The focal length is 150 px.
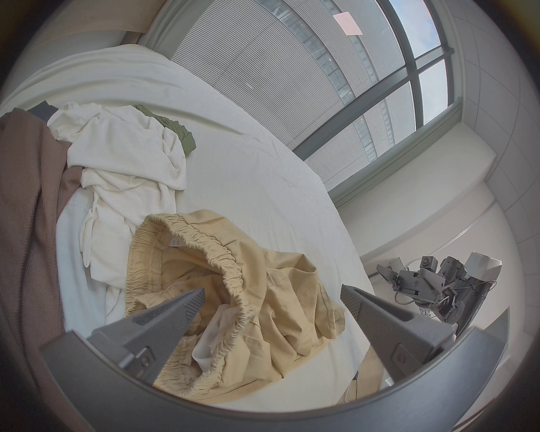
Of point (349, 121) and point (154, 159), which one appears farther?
point (349, 121)

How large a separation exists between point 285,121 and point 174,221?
4.490ft

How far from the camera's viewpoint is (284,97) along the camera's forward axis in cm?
98.5

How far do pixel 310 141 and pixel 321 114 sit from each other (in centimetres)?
28.6

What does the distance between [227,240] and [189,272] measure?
0.255 feet

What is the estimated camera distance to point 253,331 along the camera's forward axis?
0.455 ft

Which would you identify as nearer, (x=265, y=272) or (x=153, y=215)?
(x=153, y=215)

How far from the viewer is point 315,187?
1.043 m

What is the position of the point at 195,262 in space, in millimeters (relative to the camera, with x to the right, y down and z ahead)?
(-90, 56, 161)

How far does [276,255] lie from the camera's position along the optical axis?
25.3 cm

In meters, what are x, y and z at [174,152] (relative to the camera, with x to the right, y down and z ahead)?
(-0.150, -0.100, 0.195)

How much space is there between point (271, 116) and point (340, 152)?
84.2 centimetres

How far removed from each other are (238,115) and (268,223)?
62.7 centimetres

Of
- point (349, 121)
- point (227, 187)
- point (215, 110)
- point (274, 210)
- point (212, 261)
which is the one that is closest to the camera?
point (212, 261)

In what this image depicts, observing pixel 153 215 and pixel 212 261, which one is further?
pixel 153 215

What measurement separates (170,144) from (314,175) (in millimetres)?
1379

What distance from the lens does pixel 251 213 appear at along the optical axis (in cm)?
32.8

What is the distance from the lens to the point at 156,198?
14.7 cm

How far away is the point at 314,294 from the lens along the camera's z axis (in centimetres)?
22.4

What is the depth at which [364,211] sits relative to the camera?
1770mm

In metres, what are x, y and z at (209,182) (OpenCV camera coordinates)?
(-0.120, -0.068, 0.279)

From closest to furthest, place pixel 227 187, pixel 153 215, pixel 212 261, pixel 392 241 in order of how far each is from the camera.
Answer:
pixel 212 261 < pixel 153 215 < pixel 227 187 < pixel 392 241

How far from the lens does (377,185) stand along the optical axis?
1.698 meters
